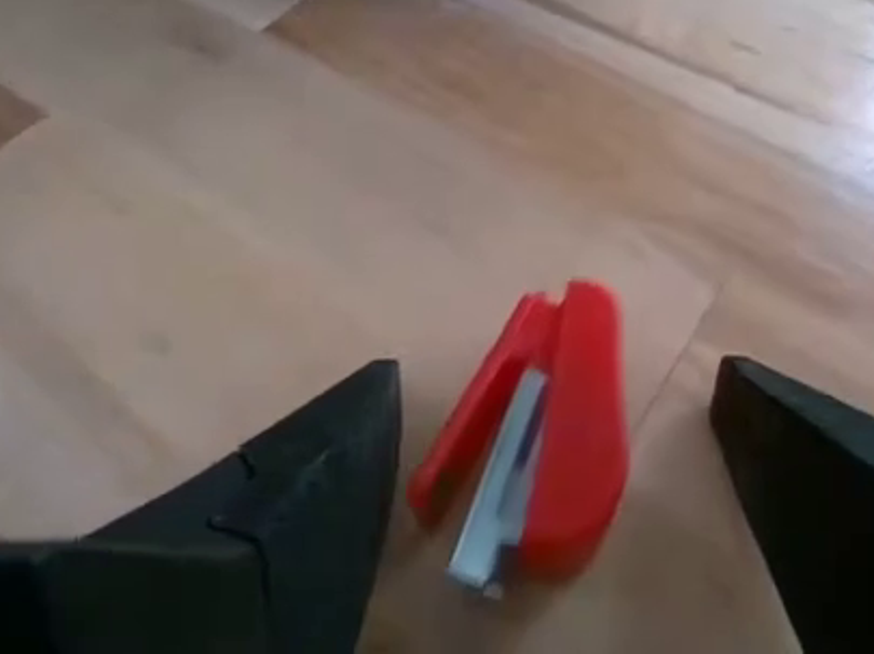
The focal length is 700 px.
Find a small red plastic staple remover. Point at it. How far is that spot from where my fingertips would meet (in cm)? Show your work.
Where the fingertips would meet: at (567, 387), depth ≈ 10.9 cm
Small red plastic staple remover: at (542, 396), depth ≈ 9.9 cm
Forward = object depth - fingertip depth = 9.9 - 10.9 = -1.0 cm
Right of the fingertips ≈ -0.4 cm
Down from the fingertips ≈ 0.0 cm
Total distance = √(forward² + right² + down²) = √((-1.0)² + (-0.4)² + 0.0²) = 1.1 cm
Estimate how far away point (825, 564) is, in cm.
7.7
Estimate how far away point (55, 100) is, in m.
0.144
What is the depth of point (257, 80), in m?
0.147
